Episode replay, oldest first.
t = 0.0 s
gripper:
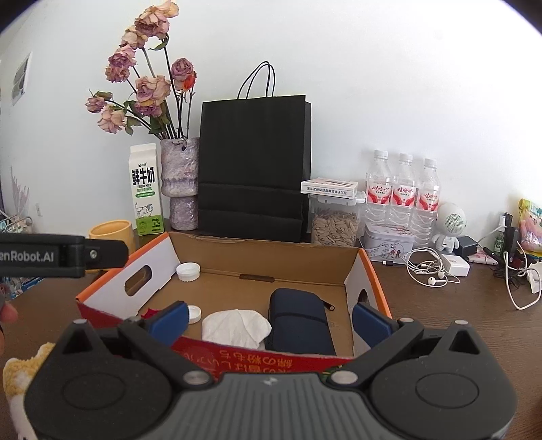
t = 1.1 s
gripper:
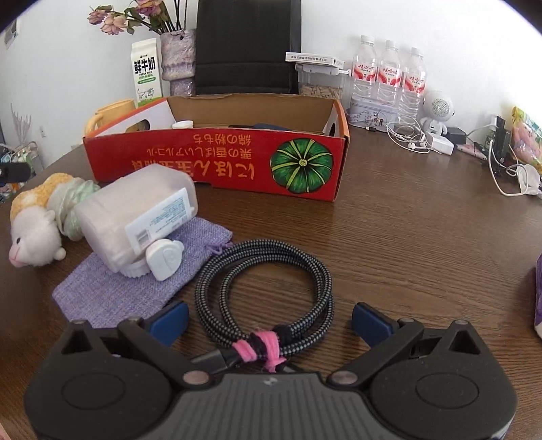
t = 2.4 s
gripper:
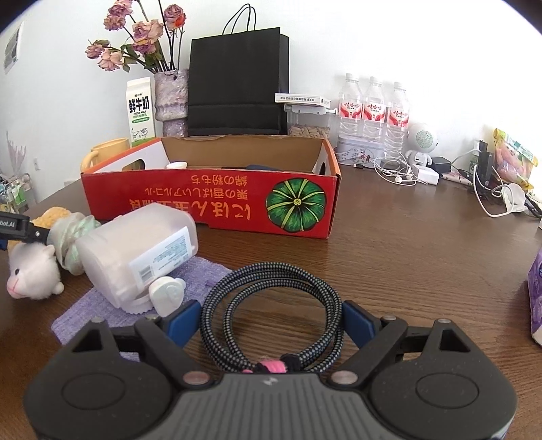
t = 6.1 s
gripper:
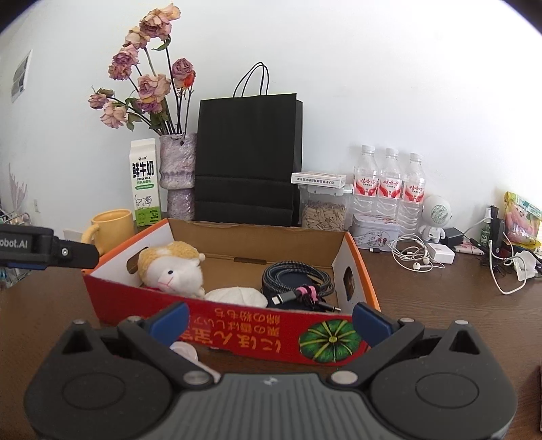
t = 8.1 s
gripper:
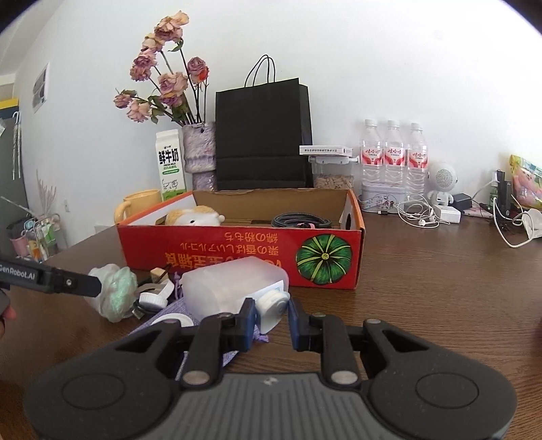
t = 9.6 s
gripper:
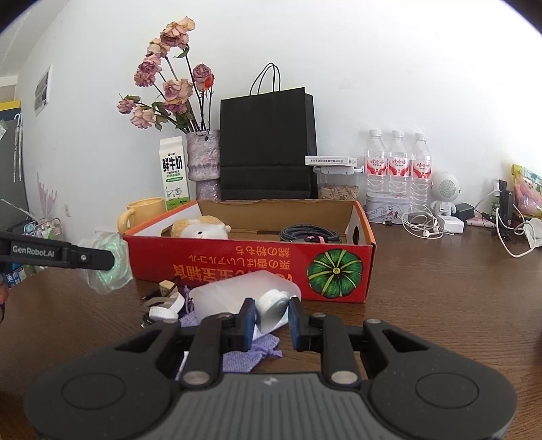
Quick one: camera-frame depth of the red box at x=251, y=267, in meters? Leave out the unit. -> 0.277
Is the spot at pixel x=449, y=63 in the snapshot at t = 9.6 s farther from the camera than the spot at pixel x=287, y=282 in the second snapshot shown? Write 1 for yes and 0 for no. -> 1
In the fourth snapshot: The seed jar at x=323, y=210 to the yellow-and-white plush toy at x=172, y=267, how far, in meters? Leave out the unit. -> 0.350
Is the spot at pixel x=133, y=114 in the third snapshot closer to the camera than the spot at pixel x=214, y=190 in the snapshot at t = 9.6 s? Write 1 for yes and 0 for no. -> 1
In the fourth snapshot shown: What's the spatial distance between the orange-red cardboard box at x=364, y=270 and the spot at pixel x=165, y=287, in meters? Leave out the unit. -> 0.233
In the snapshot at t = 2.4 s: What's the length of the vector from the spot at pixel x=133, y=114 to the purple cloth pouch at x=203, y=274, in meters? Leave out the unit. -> 0.606
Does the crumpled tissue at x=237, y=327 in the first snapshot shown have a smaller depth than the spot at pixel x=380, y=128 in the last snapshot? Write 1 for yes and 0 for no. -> 1
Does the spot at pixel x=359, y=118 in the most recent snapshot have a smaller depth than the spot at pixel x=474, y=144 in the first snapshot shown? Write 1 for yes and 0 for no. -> 0
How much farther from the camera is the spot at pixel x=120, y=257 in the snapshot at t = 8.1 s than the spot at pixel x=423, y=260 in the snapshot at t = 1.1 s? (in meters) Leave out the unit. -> 0.189
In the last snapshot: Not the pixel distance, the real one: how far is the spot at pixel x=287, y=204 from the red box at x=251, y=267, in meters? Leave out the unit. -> 0.224
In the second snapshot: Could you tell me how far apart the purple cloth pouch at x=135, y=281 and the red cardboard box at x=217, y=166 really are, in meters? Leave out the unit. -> 0.140
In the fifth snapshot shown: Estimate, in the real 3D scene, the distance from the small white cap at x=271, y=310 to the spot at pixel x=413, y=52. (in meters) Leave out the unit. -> 0.751
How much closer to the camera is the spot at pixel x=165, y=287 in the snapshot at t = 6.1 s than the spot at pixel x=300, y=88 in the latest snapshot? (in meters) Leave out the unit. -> 0.236
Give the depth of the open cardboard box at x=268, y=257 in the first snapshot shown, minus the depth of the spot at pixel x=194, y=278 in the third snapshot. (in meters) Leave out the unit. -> 0.207
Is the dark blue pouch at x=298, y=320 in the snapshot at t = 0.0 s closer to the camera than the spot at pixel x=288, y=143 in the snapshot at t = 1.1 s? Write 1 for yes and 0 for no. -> 0
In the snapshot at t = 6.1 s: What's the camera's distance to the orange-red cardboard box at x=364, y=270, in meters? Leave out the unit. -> 0.275
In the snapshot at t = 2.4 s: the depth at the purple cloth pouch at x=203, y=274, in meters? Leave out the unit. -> 0.197
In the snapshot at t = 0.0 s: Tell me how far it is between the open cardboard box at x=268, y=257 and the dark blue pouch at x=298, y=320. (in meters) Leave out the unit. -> 0.154
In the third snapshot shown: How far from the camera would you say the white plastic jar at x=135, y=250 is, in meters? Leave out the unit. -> 0.144
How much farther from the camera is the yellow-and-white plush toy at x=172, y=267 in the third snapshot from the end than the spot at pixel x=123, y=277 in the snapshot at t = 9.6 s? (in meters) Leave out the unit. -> 0.082
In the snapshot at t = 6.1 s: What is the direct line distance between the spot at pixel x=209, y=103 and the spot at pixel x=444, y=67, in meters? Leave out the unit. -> 0.630
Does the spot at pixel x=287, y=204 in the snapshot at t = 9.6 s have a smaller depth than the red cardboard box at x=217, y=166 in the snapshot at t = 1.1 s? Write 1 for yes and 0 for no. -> 0
